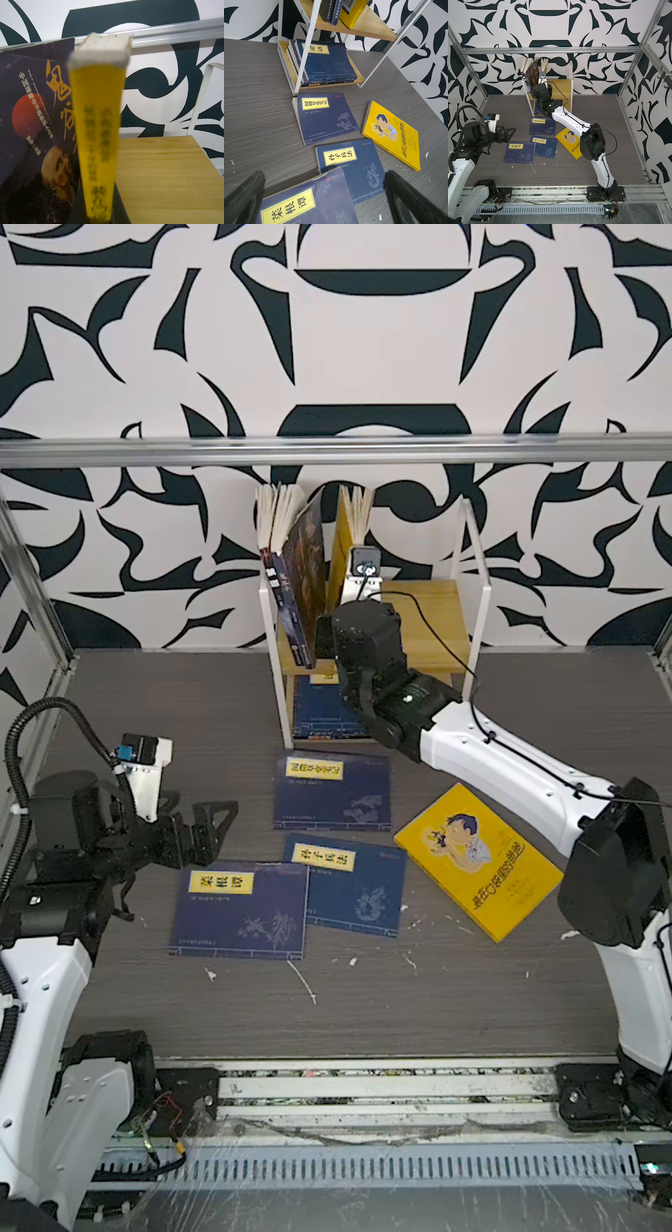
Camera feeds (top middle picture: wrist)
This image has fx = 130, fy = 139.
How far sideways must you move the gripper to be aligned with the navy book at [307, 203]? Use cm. 3 centimeters to the left
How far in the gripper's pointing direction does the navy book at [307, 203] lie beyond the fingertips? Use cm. 8 centimeters
